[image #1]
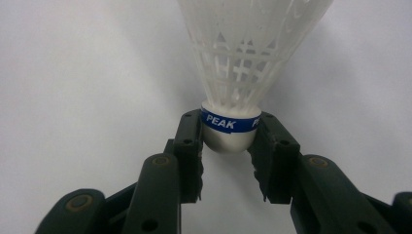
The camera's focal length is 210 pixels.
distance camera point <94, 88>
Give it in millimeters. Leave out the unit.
123

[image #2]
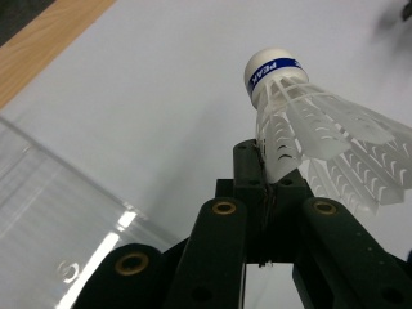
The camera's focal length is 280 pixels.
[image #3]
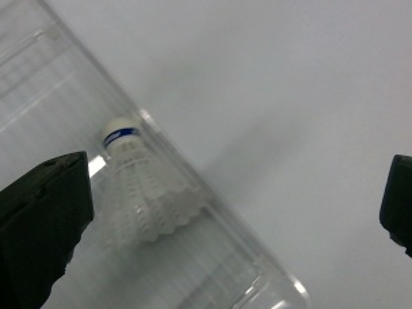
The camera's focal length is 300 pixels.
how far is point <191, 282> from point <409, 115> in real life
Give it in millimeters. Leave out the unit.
206

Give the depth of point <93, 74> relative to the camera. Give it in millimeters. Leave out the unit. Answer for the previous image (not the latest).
356

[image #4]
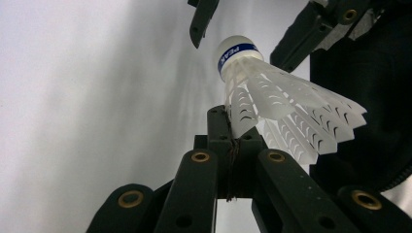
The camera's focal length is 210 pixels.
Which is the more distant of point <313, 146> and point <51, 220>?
point <51, 220>

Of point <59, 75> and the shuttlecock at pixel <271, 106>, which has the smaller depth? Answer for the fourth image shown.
shuttlecock at pixel <271, 106>

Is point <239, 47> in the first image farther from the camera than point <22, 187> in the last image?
no

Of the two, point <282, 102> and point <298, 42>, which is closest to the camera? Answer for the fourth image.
point <282, 102>

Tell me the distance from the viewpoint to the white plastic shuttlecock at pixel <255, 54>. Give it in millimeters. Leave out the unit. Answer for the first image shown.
55

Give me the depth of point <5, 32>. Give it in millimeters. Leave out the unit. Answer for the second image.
1292

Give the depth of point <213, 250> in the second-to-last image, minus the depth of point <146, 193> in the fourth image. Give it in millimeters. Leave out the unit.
141

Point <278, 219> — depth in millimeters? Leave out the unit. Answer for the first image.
145

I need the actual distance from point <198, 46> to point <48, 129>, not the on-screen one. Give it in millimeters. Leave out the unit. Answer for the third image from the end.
204

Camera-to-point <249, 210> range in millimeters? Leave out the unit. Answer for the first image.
142

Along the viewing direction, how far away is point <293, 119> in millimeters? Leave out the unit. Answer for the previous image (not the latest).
222

